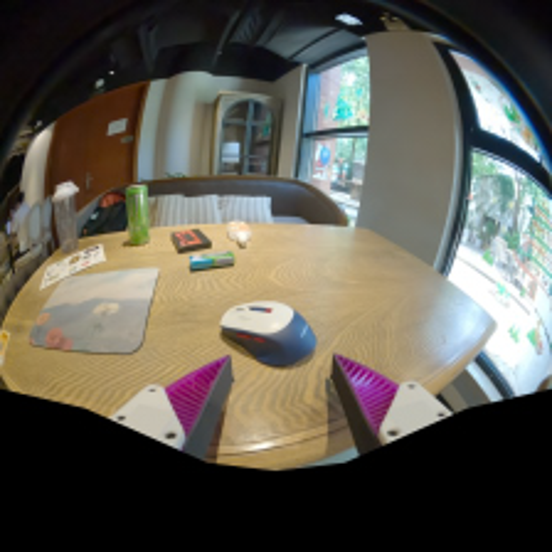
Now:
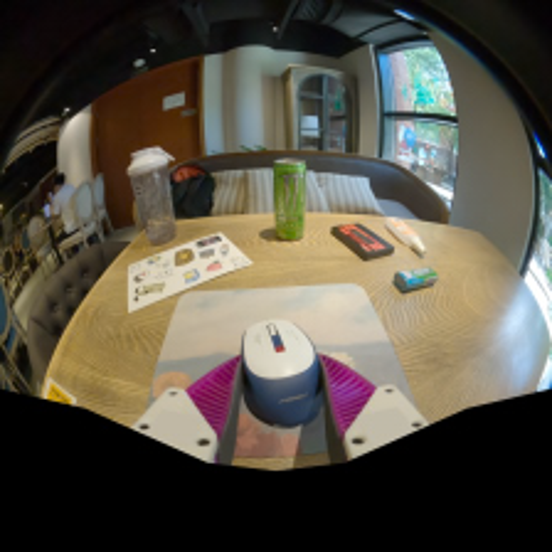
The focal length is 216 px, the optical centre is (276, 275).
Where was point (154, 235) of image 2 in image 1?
[65, 249]
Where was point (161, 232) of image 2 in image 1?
[69, 247]
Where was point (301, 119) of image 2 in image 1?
[223, 145]
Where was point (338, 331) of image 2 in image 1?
[122, 293]
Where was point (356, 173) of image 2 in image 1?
[258, 194]
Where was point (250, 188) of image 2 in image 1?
[157, 212]
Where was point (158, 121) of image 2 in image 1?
[102, 147]
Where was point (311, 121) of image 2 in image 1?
[233, 148]
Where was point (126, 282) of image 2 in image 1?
[43, 276]
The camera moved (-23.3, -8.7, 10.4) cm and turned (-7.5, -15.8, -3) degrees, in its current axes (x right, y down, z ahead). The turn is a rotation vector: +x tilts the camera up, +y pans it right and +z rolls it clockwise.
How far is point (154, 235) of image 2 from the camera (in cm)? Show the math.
Same point in image 1: (65, 249)
Lens distortion: too large to triangulate
Estimated depth ~ 41.1 cm
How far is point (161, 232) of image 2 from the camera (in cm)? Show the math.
Same point in image 1: (69, 247)
Lens distortion: too large to triangulate
Estimated depth ~ 41.6 cm
